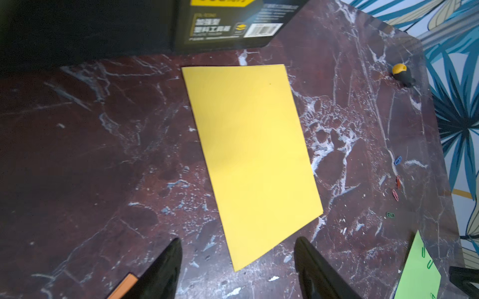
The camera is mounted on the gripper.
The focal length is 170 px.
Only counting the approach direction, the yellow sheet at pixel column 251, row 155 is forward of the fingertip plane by 4.6 inches.
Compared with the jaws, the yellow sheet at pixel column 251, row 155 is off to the right.
